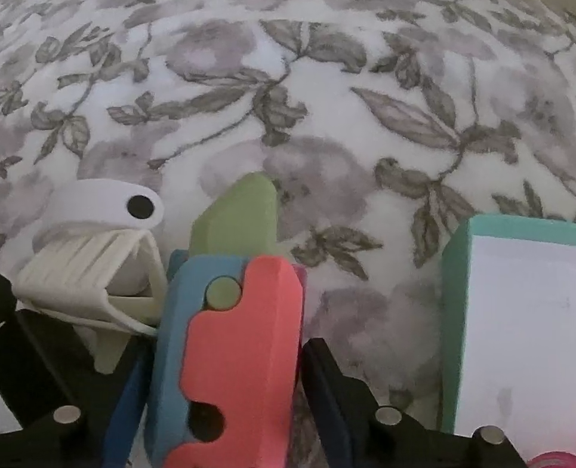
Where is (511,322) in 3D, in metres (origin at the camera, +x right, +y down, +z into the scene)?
(0.093, 0.034, 0.126)

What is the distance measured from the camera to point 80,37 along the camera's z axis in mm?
236

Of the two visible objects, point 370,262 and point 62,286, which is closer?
point 62,286

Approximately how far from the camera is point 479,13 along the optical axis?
0.720 ft

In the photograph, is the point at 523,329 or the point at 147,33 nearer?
the point at 523,329

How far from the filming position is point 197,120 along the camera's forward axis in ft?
0.589

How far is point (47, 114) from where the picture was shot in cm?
19.2

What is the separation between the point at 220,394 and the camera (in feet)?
0.288

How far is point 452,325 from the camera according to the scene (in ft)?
0.384

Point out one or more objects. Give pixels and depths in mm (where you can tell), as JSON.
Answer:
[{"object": "white ribbed plastic toy", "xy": [96, 262], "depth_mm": 95}, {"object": "teal-rimmed white box", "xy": [575, 335]}]

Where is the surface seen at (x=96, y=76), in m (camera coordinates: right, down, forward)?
(-0.122, -0.107, 0.203)

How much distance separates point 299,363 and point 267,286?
2.8 cm

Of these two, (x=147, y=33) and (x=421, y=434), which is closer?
(x=421, y=434)

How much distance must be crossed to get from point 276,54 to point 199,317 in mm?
160

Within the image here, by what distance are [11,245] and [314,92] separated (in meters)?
0.182

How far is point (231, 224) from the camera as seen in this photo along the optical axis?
0.377 feet

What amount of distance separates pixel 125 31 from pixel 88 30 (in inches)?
1.90

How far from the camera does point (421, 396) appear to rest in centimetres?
12.1
